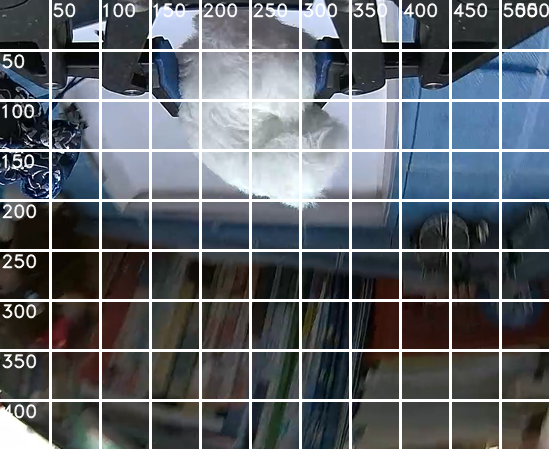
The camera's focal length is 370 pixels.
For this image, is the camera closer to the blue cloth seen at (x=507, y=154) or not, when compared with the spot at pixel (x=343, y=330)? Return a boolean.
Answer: true
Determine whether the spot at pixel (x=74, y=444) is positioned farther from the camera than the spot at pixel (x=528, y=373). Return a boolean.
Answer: true
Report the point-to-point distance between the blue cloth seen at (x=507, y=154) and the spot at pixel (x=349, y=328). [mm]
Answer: My estimate is 265 millimetres.
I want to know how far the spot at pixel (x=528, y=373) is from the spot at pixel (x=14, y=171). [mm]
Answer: My estimate is 505 millimetres.
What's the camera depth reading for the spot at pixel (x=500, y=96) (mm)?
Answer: It's 251 millimetres away.
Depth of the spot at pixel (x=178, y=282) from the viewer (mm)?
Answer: It's 542 millimetres away.
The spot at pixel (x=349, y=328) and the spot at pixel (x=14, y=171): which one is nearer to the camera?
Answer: The spot at pixel (x=14, y=171) is closest.
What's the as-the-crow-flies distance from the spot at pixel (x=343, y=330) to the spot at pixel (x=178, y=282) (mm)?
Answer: About 261 millimetres, straight-line.
